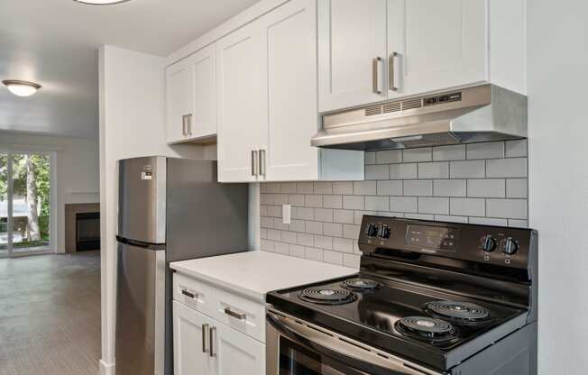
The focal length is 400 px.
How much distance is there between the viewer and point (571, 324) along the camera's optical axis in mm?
1338

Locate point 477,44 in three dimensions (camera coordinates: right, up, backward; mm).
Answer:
(572, 446, -1249)

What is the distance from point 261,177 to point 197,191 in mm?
546

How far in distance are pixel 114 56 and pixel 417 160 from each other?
2.28 m

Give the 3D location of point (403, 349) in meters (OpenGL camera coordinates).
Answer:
(0.29, -0.43, -1.07)

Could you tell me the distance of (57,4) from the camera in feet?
7.21

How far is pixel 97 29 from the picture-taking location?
8.34 feet

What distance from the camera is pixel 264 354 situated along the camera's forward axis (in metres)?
1.63

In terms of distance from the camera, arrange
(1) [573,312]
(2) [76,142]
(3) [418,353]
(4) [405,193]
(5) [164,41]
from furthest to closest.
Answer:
(2) [76,142] > (5) [164,41] > (4) [405,193] > (1) [573,312] > (3) [418,353]

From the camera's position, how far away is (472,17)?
49.8 inches

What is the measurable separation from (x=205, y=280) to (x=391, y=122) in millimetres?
1208

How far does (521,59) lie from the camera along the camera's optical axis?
1.42 metres

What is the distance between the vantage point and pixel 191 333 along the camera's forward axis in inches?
84.2

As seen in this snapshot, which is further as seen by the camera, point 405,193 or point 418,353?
point 405,193

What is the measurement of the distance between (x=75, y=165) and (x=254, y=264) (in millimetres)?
7520

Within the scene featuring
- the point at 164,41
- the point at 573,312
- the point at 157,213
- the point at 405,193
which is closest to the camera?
the point at 573,312

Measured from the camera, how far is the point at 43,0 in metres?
2.15

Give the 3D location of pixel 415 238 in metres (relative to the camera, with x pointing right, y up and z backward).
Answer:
(0.51, -0.22, -1.69)

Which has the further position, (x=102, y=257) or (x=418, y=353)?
(x=102, y=257)

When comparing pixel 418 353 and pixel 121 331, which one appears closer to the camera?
pixel 418 353

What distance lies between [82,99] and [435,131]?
4629mm

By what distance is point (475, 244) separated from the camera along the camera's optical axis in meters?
1.50

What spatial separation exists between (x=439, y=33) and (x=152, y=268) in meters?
1.92
